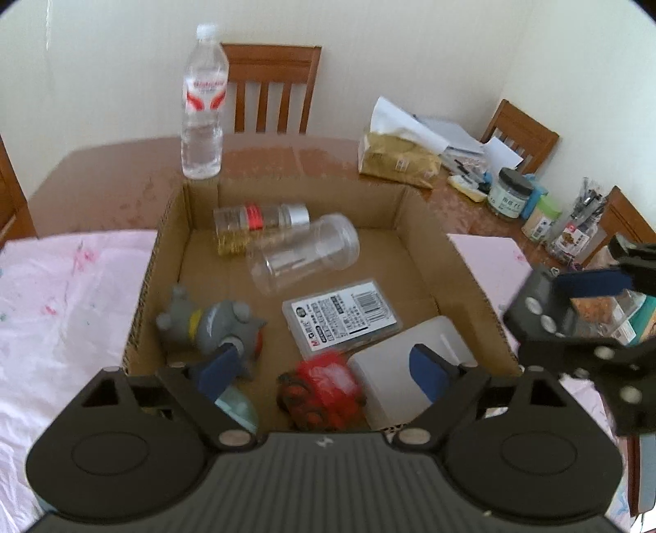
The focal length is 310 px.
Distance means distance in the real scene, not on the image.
Input: What's the distance between the spot at <308, 190> and the spot at <427, 47>?
Output: Somewhere around 115cm.
Input: What is the depth value of the spot at <545, 192>?
Output: The depth is 45cm.
Input: Depth to the spot at <427, 47>, please.
Output: It's about 95cm away.
Input: I'd like the distance from the camera to the spot at <437, 250>.
Output: Roughly 28cm from the viewpoint.
Input: Estimate the camera's range to the spot at <197, 143>.
Output: It's 36cm away.
